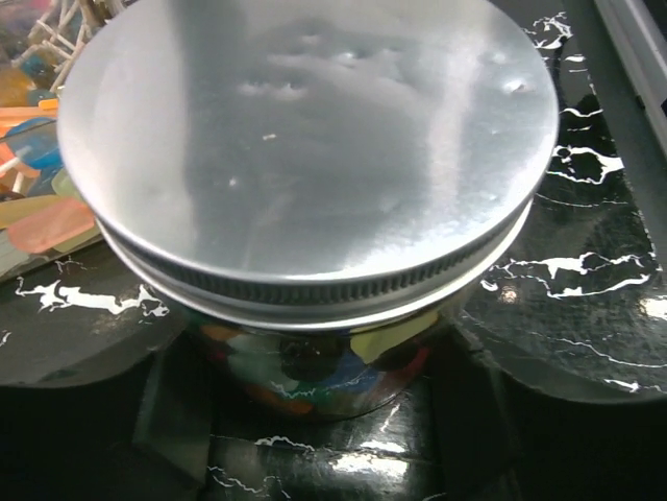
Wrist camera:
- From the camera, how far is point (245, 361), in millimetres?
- about 83 millimetres
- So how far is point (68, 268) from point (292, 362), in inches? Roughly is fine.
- about 5 inches
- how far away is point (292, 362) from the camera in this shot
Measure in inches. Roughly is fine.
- about 3 inches
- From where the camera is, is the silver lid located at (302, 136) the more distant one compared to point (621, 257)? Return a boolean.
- false
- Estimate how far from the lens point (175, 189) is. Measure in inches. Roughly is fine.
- about 2 inches
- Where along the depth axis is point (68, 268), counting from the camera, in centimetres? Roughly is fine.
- about 17 centimetres
